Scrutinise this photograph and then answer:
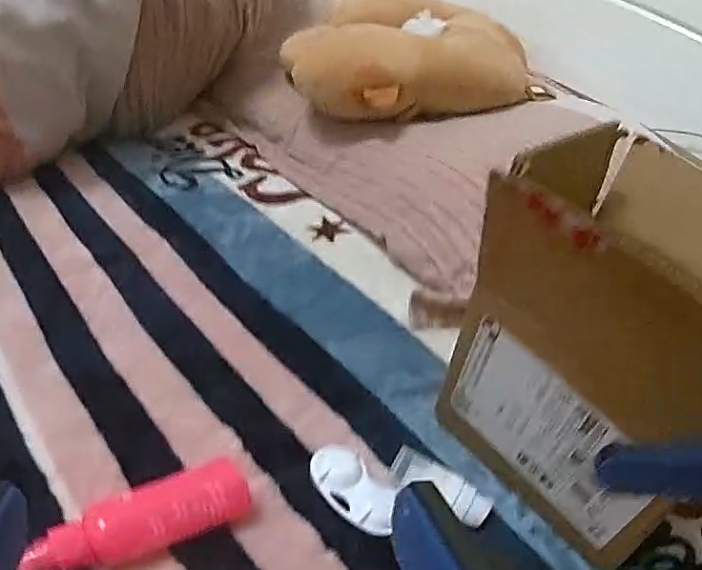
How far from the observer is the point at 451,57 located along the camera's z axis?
1.875 feet

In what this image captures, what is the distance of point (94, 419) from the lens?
1.005ft

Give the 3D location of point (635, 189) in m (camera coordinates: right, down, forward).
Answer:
(0.199, -0.067, 0.367)

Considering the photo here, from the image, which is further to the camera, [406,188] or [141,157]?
[141,157]

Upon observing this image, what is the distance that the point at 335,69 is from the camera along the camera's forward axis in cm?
52.7

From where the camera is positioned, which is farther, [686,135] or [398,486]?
[686,135]

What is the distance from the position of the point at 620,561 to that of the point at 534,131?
396 mm

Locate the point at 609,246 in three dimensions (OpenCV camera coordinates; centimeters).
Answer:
(10.7, -1.7, 22.2)

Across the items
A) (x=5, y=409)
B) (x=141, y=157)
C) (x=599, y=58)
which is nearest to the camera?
(x=5, y=409)

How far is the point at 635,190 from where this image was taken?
367mm

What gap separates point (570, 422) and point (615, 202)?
0.17 metres

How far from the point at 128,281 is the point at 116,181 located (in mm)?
179

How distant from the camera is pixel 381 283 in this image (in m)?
0.47

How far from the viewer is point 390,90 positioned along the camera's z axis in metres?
0.53

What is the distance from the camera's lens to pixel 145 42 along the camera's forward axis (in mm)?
534

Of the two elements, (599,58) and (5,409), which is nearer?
(5,409)

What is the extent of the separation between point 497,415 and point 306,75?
37.0 centimetres

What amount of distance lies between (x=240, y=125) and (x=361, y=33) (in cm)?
19.4

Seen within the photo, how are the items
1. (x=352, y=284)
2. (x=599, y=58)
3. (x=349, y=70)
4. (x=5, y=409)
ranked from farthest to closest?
(x=599, y=58) > (x=349, y=70) > (x=352, y=284) > (x=5, y=409)

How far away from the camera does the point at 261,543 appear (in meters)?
0.27

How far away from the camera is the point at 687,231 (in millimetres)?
343

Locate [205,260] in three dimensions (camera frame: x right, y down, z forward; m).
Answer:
(-0.117, -0.020, 0.461)

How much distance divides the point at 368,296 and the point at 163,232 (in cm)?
18.5
